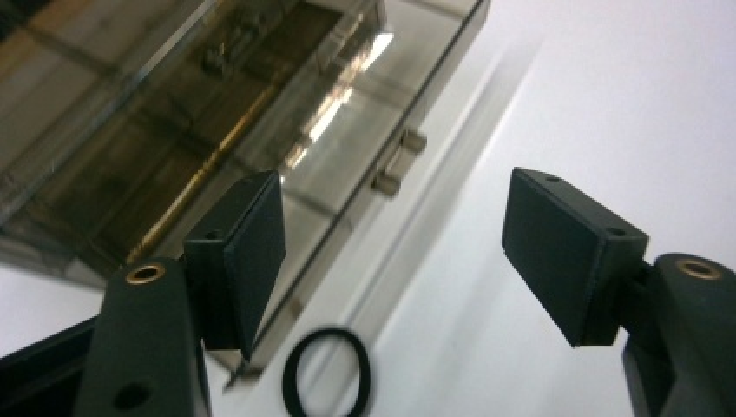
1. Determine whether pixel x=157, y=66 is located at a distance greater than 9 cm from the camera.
Yep
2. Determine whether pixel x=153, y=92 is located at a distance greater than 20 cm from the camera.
Nope
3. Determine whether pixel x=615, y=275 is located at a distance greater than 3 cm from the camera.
Yep
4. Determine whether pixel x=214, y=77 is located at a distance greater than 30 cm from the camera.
Nope
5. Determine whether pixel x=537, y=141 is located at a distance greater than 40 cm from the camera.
Nope
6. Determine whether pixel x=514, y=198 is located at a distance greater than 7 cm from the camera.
Yep
